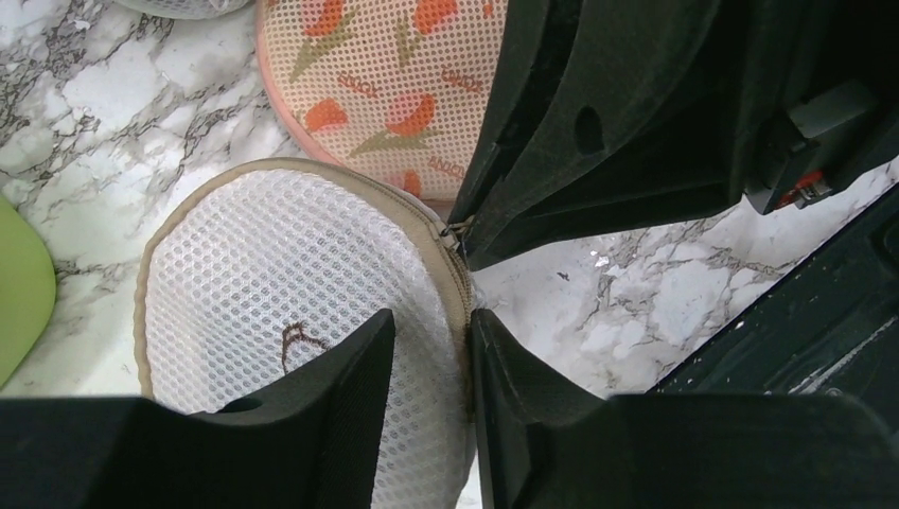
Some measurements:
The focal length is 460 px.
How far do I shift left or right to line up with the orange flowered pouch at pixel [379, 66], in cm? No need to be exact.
Left by 3 cm
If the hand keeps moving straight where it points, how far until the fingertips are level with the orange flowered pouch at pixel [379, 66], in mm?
150 mm
